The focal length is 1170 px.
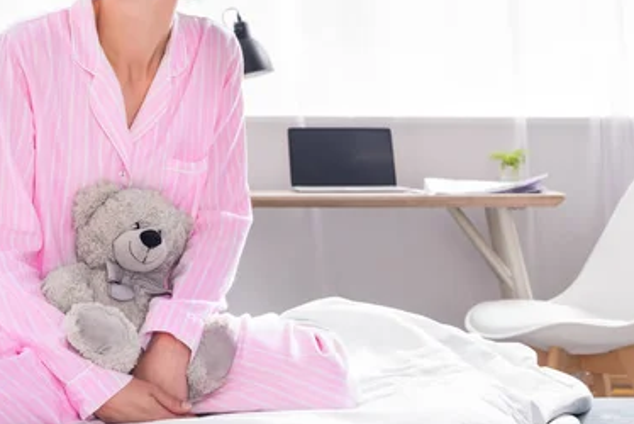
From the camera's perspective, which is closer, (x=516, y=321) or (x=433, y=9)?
(x=516, y=321)

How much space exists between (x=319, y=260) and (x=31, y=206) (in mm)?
2164

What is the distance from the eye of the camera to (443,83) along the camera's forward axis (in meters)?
3.67

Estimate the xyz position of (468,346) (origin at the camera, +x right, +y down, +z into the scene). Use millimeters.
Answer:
(236, 210, 1843)

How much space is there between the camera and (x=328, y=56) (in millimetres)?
3637

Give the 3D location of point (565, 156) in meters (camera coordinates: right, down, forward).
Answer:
(0.77, -0.17, 3.67)

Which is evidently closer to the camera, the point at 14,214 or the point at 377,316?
the point at 14,214

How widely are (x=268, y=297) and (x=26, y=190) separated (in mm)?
2168

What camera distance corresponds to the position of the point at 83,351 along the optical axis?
4.49 feet

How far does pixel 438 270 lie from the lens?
3668 mm

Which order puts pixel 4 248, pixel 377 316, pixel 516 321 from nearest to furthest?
pixel 4 248 < pixel 377 316 < pixel 516 321

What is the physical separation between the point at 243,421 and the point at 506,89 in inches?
101

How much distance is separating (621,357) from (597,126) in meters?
1.02

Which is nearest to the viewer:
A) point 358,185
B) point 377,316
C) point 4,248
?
point 4,248

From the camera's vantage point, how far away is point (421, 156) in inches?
144

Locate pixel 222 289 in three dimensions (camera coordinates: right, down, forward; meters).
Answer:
(-0.12, 0.10, 1.56)

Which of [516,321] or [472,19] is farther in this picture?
[472,19]

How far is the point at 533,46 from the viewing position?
12.0 ft

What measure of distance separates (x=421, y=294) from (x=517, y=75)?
74cm

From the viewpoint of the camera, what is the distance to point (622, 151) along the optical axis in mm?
3604

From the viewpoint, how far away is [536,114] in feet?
12.0

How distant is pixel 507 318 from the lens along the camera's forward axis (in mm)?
2808

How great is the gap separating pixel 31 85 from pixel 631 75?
2472 mm
